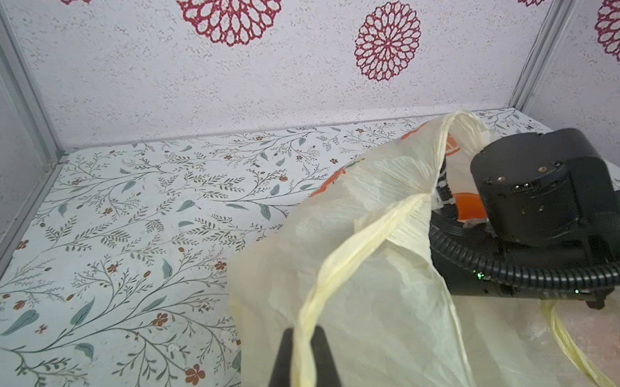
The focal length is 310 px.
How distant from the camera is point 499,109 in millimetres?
888

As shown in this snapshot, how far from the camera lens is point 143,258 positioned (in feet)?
1.363

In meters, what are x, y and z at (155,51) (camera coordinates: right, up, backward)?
(-0.291, 0.253, -0.559)

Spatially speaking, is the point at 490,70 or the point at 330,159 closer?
the point at 330,159

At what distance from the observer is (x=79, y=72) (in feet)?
1.783

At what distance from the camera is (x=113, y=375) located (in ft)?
1.035

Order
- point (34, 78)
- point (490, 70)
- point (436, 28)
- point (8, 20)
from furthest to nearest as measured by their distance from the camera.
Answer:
point (490, 70)
point (436, 28)
point (34, 78)
point (8, 20)

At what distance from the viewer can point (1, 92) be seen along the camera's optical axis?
478mm

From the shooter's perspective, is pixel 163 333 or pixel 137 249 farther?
pixel 137 249

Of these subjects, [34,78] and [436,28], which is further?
[436,28]

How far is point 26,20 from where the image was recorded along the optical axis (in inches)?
18.92

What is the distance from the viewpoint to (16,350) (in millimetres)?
325

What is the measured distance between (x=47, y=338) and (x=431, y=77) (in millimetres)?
849

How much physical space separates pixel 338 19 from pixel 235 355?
0.596m

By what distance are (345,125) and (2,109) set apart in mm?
620

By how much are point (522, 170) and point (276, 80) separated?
0.565m

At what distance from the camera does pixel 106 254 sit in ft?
1.367

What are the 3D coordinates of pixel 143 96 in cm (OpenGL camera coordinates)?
(-33.3, 18.3, -60.1)

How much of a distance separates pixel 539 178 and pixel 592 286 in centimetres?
6.3

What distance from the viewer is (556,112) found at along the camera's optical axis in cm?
81.7

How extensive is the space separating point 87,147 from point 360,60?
1.988 feet

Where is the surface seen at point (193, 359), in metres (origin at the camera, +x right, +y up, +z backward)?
(-0.119, -0.158, -0.329)

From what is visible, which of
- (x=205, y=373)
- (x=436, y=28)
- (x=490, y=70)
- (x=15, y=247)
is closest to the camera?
(x=205, y=373)
